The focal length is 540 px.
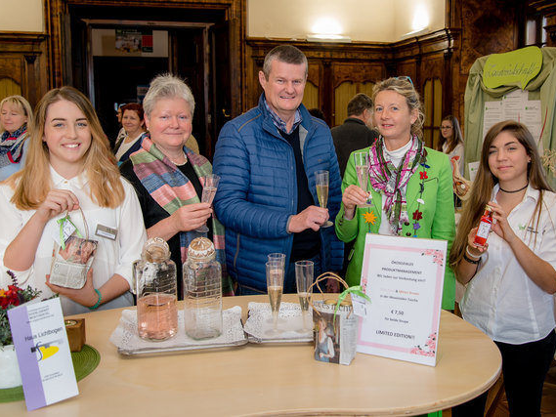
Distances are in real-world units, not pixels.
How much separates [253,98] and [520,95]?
4443mm

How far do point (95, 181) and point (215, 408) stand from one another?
3.74ft

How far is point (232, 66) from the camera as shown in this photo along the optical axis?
25.5 ft

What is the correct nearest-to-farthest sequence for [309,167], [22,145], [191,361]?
[191,361] < [309,167] < [22,145]

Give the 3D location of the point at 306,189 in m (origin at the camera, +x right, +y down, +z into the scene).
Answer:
(0.13, -0.09, 2.57)

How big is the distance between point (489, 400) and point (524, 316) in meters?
1.17

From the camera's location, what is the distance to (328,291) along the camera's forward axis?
2.56 metres

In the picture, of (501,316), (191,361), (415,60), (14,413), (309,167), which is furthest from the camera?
(415,60)

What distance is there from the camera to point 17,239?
1.90 m

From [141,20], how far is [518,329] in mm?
7822

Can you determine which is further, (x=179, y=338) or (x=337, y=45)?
(x=337, y=45)

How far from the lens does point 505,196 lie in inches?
90.9

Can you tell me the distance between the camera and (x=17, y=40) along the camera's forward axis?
7630 mm

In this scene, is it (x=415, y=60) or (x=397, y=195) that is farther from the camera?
(x=415, y=60)

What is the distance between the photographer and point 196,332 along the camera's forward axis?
5.55 feet

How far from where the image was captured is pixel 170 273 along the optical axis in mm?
1743

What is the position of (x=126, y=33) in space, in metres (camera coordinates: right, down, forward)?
(-3.27, -3.78, 11.62)

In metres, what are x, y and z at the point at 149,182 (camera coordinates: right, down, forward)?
(-0.57, -0.12, 2.38)

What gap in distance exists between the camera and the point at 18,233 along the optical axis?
1957 mm

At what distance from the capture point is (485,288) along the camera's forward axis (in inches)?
87.0

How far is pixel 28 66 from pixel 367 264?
24.8ft

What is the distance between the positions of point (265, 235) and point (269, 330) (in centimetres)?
63

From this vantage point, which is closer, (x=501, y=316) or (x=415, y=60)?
(x=501, y=316)
